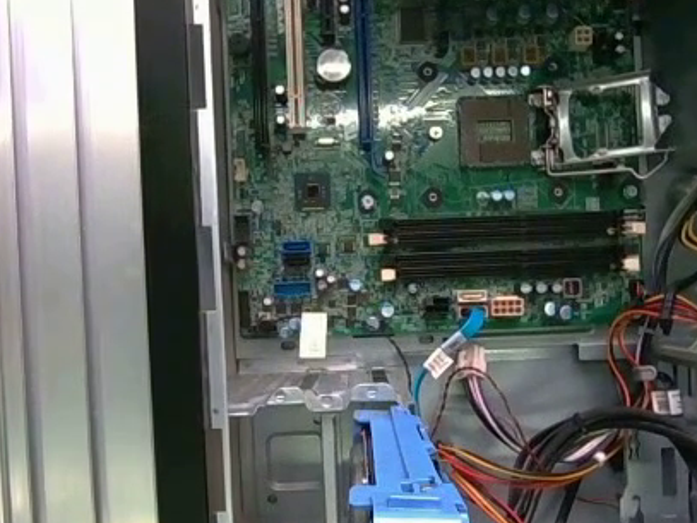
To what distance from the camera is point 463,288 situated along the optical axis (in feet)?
1.31

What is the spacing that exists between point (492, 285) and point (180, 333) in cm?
21.1

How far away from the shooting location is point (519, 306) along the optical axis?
392mm

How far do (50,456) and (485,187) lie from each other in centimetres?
31.6

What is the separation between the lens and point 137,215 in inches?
16.78

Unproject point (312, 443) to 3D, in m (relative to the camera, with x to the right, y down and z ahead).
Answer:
(-0.022, 0.113, 0.414)

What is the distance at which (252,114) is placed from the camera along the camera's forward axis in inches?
16.08

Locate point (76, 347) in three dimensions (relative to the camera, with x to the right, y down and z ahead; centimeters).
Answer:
(-17.0, 5.4, 42.3)

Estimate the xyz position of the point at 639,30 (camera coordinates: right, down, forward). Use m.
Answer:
(0.173, -0.137, 0.406)

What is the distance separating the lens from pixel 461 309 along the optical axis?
1.305 ft

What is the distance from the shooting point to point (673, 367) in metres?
0.36

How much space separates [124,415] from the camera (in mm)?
421

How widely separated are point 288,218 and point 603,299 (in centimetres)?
19.4

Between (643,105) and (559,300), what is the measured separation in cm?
12.0

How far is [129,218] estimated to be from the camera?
426 mm

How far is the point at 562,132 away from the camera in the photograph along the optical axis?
398 millimetres

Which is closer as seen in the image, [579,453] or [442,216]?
[579,453]

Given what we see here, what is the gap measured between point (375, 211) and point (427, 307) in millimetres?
65

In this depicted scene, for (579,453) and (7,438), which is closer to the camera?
(579,453)

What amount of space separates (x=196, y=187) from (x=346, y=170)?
16.5 centimetres

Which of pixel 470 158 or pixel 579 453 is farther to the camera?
pixel 470 158
